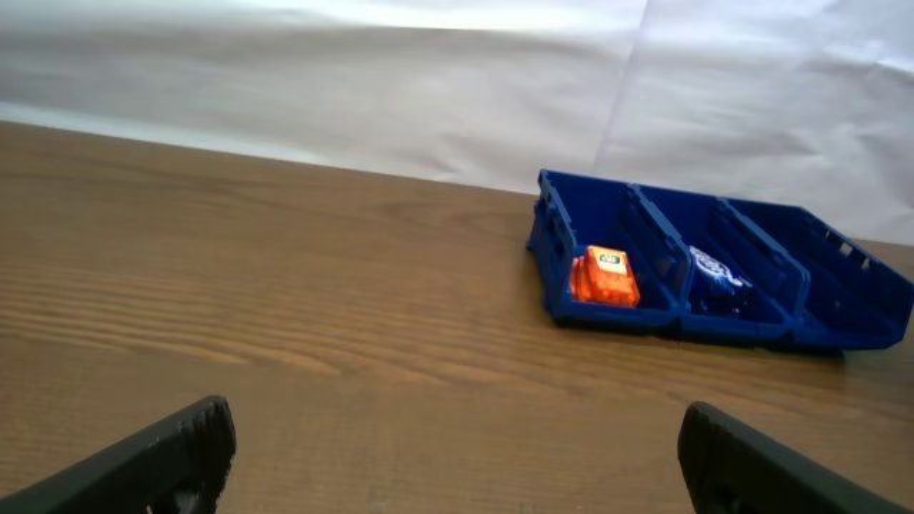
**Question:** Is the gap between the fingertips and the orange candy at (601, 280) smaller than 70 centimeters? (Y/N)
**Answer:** Y

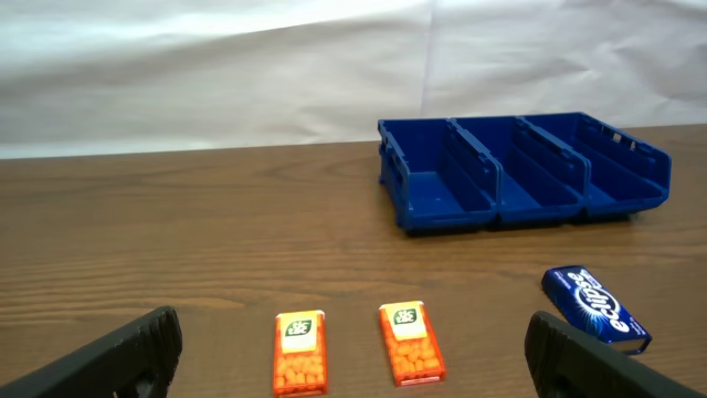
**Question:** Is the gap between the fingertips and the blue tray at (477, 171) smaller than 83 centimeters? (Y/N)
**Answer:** Y

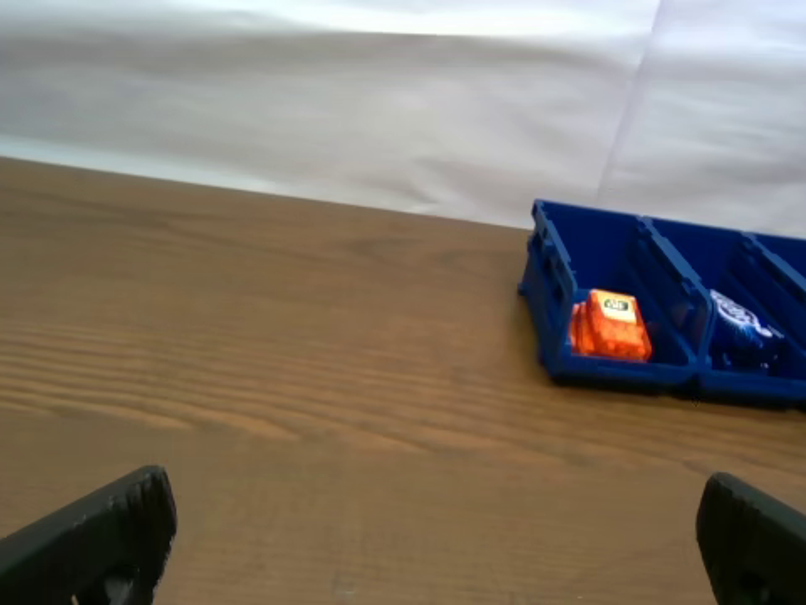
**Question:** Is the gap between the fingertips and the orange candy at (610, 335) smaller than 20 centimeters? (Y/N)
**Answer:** N

